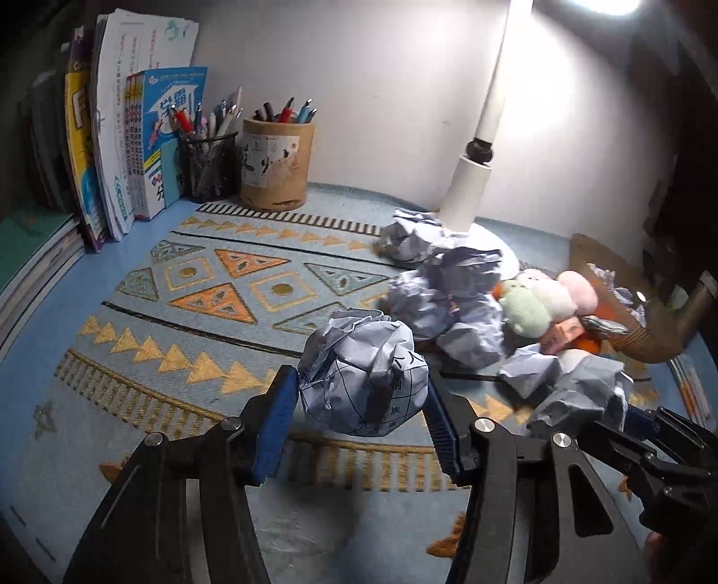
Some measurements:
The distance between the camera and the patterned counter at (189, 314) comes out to 7.8 inches.
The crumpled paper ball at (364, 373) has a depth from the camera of 4.0 inches.
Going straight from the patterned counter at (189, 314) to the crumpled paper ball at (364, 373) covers 6.7 inches.
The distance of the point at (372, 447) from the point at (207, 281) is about 7.8 inches.
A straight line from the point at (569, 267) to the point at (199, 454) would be 17.4 inches long.
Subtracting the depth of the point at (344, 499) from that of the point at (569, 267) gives 7.4 inches.
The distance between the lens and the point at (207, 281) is 9.0 inches.
